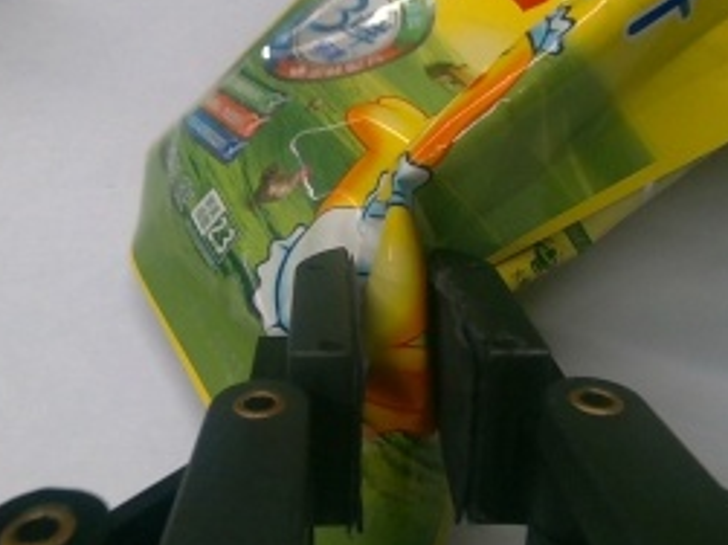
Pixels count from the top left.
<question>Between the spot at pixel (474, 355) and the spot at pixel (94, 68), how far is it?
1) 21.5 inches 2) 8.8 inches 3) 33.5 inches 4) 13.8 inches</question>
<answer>2) 8.8 inches</answer>
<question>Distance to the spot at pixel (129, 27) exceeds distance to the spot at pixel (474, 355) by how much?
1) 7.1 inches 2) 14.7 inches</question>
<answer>1) 7.1 inches</answer>
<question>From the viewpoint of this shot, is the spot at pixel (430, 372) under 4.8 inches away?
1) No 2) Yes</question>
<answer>2) Yes</answer>
